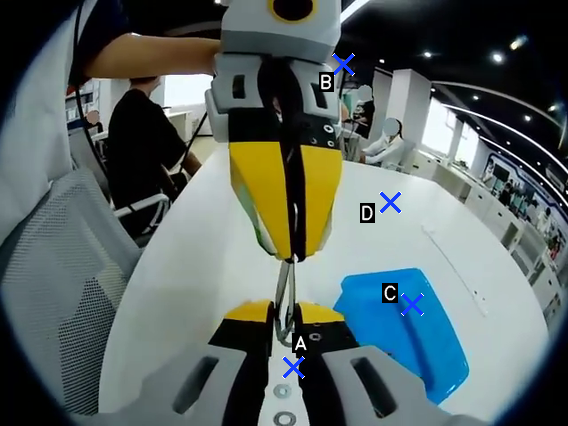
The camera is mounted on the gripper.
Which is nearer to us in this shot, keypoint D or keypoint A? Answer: keypoint A
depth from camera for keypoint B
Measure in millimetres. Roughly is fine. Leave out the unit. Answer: 1468
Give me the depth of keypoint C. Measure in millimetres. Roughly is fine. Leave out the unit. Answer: 182
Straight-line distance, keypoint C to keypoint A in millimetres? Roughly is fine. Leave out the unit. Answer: 168
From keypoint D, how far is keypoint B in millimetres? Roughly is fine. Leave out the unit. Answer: 1874
